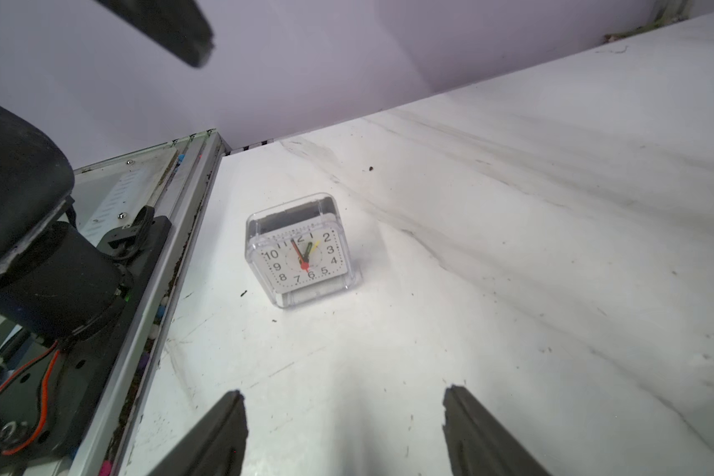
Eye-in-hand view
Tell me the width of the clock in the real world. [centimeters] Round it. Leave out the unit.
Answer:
6
